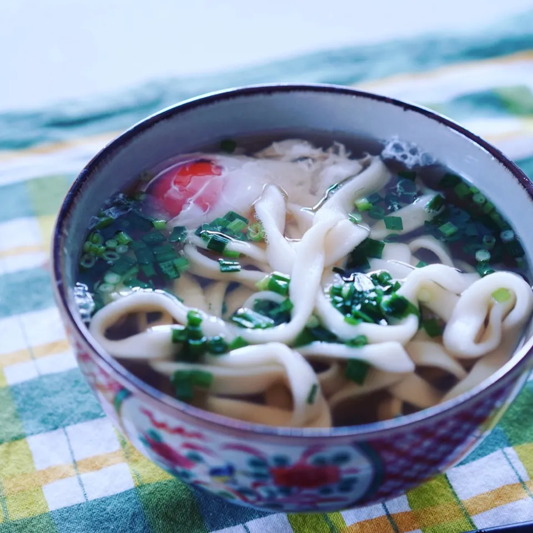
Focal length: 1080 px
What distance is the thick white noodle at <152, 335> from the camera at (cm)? 33.7
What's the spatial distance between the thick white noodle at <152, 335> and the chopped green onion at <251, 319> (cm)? 3.2
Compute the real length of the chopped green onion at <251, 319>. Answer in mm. 14
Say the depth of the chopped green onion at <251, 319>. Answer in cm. 34.5
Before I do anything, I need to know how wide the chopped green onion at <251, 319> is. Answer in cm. 0.6
